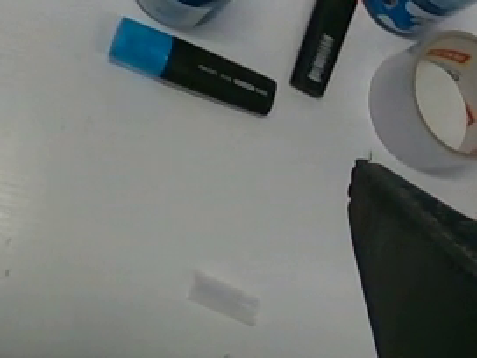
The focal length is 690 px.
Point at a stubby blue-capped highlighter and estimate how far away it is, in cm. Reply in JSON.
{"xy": [192, 65], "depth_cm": 40.8}
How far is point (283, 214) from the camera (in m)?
0.42
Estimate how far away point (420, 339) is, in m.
0.10
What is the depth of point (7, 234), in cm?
36.7
